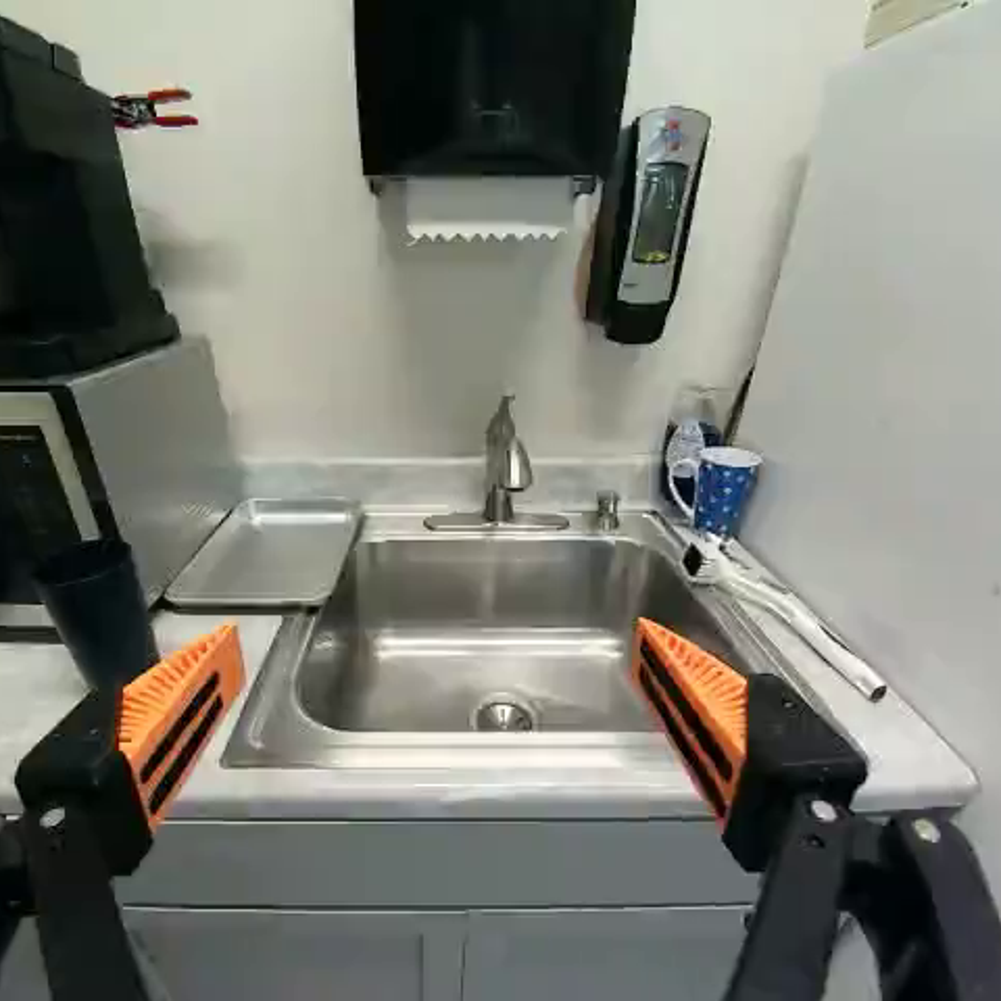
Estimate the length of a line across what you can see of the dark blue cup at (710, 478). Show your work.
Physical size ≈ 12.7 cm
Endpoints: (693, 523), (724, 446)
Apparent size = sqrt((724 - 693)^2 + (523 - 446)^2) = 83 px
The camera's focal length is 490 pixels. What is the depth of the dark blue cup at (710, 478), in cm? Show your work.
Depth = focal length * physical size / apparent size = 490 * 12.7 / 83 = 75.0 cm
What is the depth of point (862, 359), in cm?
56.4
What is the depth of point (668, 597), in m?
0.719
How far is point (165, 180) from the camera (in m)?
0.701
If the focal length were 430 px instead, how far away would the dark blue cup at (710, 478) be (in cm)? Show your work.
Depth = focal length * physical size / apparent size = 430 * 12.7 / 83 = 65.8 cm
